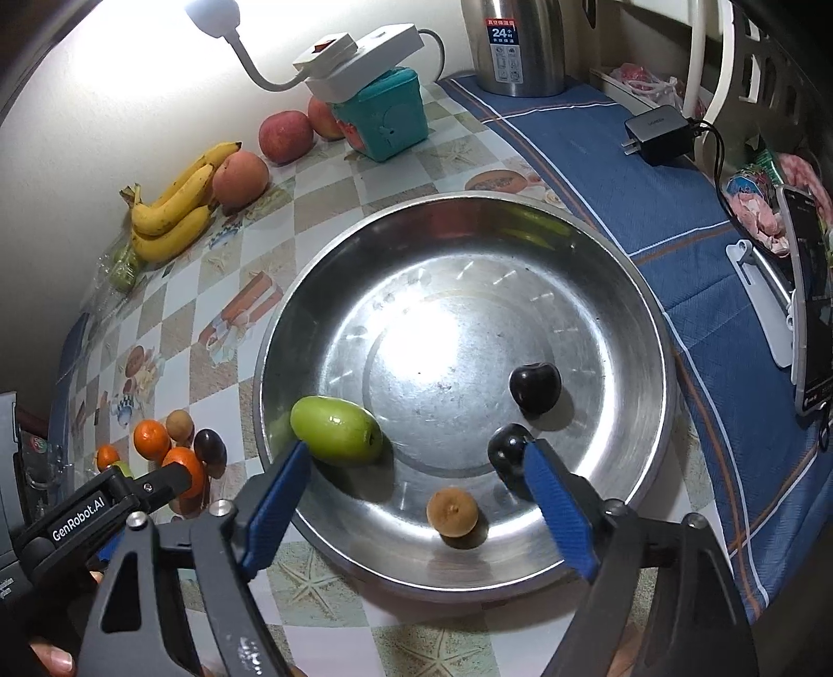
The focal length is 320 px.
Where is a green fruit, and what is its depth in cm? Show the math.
Pixel: (339, 433)
Opposite edges: (331, 464), (340, 399)
Span in pixels = sqrt((340 - 331)**2 + (464 - 399)**2) = 66 px
Actual span ~ 3.4 cm
Distance = focal length * actual span / span in pixels = 320 * 3.4 / 66 = 16.5 cm
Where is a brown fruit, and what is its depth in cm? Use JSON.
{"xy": [452, 509], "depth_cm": 13.7}
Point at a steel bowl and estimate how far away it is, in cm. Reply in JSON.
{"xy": [412, 318], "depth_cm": 20.5}
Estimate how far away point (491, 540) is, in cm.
14.2
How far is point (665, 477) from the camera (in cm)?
12.9
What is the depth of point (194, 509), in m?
0.194
